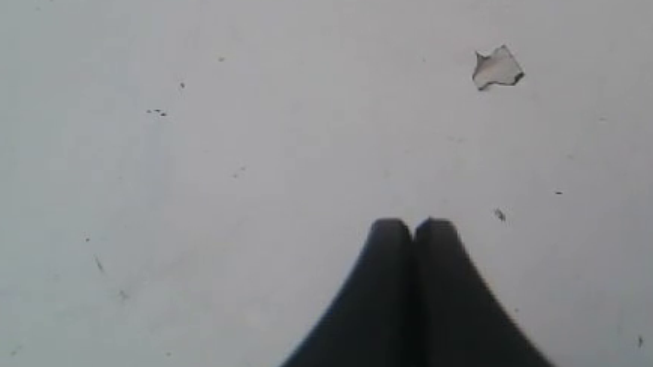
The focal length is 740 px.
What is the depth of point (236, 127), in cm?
29.7
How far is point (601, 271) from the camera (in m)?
0.243
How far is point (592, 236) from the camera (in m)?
0.251
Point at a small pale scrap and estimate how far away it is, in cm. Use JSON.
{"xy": [497, 68], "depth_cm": 30.6}
